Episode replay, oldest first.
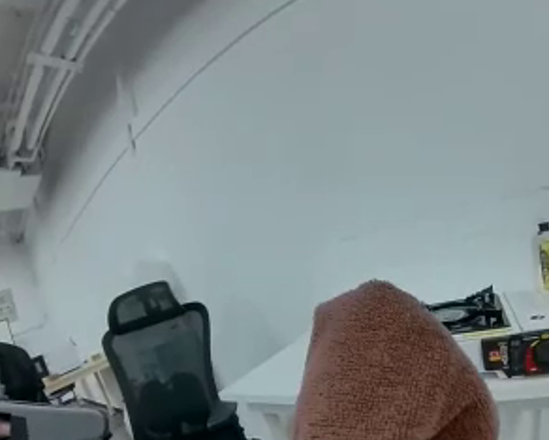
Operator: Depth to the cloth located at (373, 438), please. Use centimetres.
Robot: 6.0 cm.
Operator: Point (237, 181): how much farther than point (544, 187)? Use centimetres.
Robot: 74.0 cm.
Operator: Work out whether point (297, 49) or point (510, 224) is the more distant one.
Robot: Point (297, 49).
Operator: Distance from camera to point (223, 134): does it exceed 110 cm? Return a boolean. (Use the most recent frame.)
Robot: True
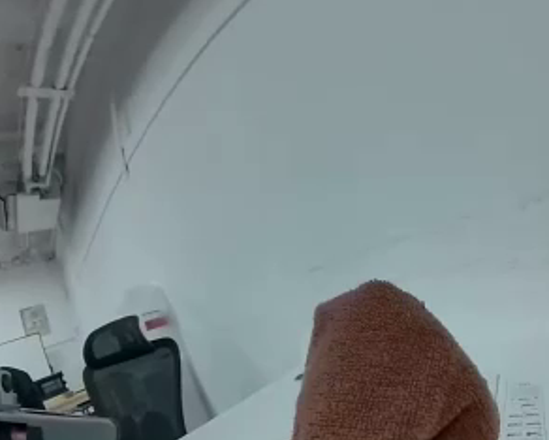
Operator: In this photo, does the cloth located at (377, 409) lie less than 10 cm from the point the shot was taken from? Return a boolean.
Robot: True
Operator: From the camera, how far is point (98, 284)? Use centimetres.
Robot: 276.5 cm.
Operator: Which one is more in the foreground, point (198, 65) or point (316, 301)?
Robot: Point (316, 301).
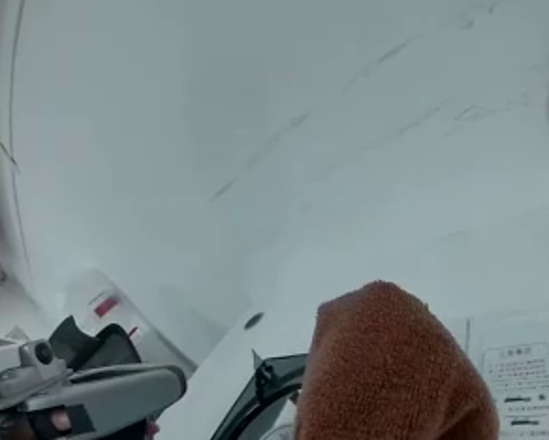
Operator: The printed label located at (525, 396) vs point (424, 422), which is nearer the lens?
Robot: Point (424, 422).
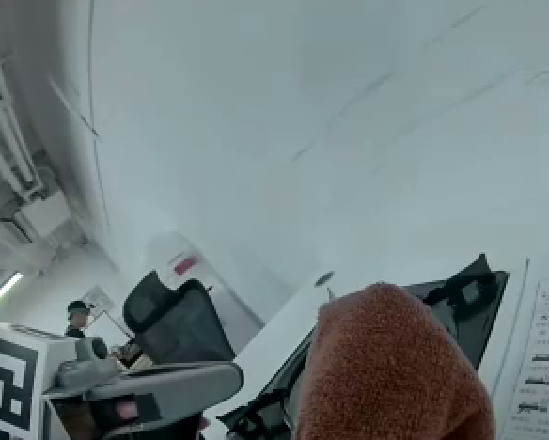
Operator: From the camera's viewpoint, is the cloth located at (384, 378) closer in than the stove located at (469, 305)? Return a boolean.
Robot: True
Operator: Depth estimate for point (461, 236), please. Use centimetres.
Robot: 45.3 cm.
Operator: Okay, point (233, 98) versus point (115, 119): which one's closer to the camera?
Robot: Point (233, 98).
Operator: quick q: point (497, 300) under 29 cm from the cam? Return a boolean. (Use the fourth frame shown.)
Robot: True
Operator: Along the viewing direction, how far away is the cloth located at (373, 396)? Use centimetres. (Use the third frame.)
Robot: 6.9 cm.
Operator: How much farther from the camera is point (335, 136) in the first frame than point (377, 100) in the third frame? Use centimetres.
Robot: 66.1 cm.
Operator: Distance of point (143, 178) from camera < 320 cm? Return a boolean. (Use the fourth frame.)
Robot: True
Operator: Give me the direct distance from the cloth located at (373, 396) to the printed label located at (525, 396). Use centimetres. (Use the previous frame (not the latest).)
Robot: 9.8 cm.
